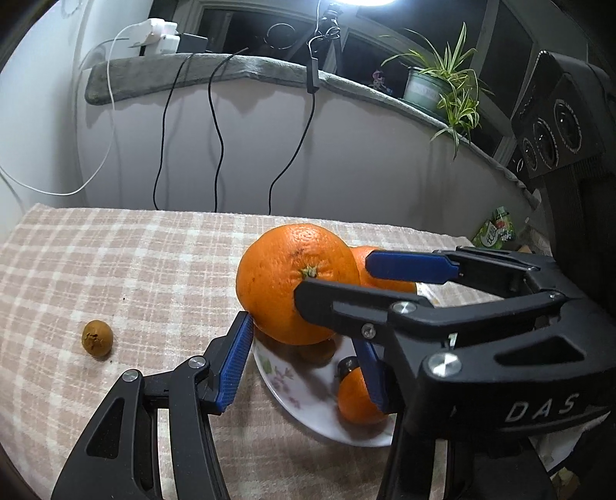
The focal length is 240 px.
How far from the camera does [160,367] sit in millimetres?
129

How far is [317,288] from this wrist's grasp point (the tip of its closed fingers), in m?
0.048

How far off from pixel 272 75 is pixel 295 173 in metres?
0.201

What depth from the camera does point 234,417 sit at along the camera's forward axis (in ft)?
0.398

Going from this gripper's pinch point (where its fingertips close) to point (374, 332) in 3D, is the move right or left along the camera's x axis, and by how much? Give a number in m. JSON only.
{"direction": "right", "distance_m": 0.022}

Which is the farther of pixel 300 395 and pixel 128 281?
pixel 128 281

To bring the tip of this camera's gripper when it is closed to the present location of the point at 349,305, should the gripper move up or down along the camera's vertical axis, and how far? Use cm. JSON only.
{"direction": "up", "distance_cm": 1.8}

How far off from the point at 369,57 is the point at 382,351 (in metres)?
1.293

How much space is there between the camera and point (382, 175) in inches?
19.10

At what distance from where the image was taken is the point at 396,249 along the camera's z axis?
0.311 meters

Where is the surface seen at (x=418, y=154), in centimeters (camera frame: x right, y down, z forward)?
(26.3, -23.0, 45.9)

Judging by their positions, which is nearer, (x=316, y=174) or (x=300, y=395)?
(x=300, y=395)

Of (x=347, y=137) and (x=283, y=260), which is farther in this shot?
(x=347, y=137)

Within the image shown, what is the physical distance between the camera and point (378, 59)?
83.2 centimetres

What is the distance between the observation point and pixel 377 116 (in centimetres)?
38.3

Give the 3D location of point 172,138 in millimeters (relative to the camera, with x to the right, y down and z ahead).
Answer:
(-233, -210, 338)

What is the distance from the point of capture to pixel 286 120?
367 millimetres

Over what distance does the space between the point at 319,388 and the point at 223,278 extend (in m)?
0.124

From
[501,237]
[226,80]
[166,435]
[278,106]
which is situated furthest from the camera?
[501,237]

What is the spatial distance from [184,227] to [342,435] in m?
0.239

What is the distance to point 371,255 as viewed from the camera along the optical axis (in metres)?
0.148

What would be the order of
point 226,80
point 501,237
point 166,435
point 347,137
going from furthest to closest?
point 501,237
point 347,137
point 226,80
point 166,435

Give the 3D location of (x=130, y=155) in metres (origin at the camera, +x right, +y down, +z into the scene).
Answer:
(-0.328, -0.191, 0.329)

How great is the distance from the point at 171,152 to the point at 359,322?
0.439 meters

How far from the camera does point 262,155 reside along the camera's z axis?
0.408 m

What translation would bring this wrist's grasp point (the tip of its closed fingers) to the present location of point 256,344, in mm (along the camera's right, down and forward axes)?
(-28, 19, 2)

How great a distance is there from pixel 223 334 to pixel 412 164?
51.9 centimetres
